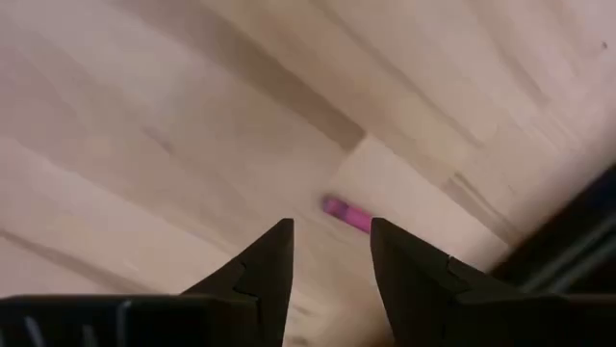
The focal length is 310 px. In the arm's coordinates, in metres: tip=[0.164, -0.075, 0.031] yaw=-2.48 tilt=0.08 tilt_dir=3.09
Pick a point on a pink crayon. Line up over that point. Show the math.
Pink crayon: pixel (337, 207)
Where the gripper would land: (322, 177)
Error right in the image: about 0.008 m
Error up in the image: about -0.018 m
Image right, in the arm's axes = (cos(yaw), sin(yaw)) = (cos(-2.48), sin(-2.48)) = (-0.789, -0.614)
Image up, in the arm's axes = (-sin(yaw), cos(yaw)) = (0.614, -0.789)
Move = error right * image right + error up * image up = 0.008 * (-0.789, -0.614) + (-0.018) * (0.614, -0.789) = (-0.017, 0.009) m
New position = tip + move = (0.164, -0.075) + (-0.017, 0.009) = (0.147, -0.066) m
Distance to move = sqrt((-0.017)^2 + 0.009^2) = 0.019 m
Lined up before the move (within 0.02 m)? 0.019 < 0.02, so yes
